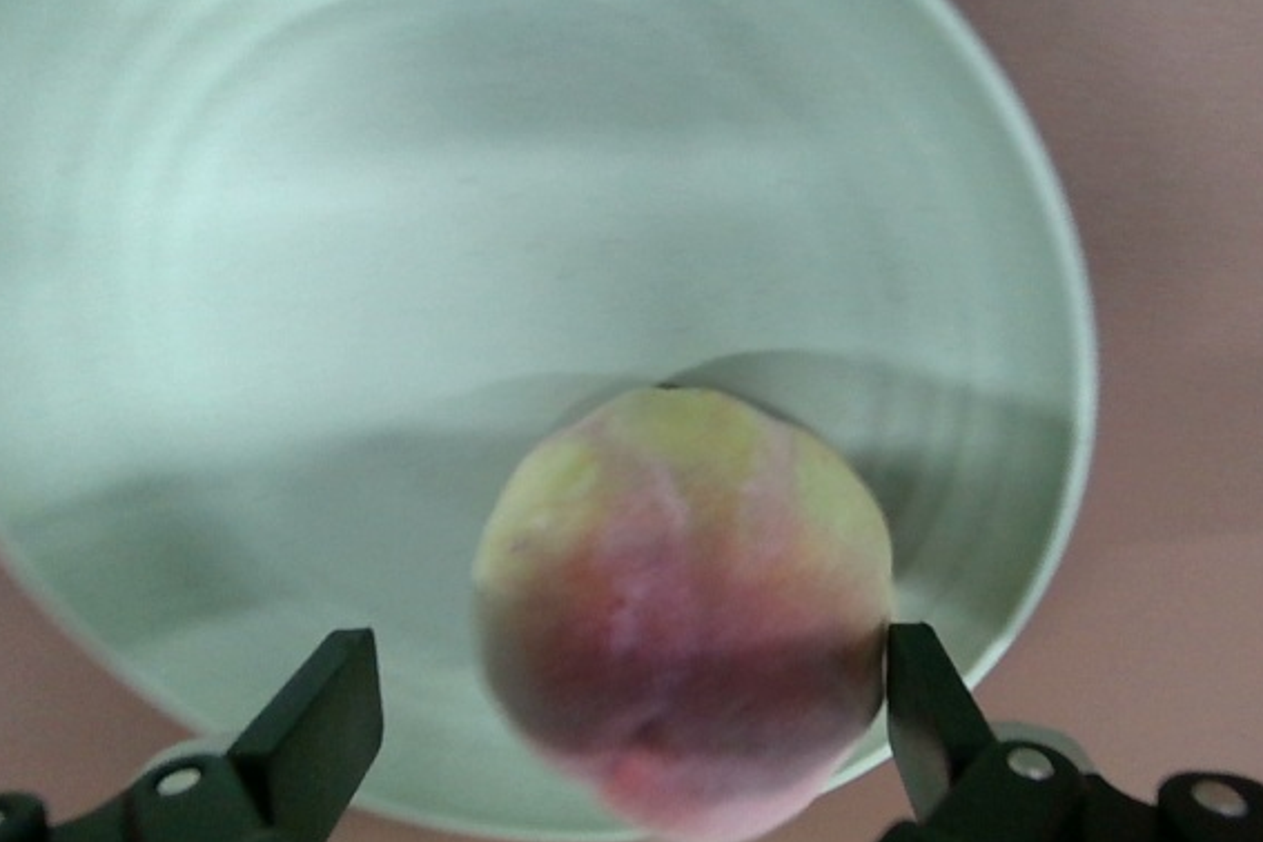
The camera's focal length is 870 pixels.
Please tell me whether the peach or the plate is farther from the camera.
plate

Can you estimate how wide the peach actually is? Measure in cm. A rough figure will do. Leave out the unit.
7

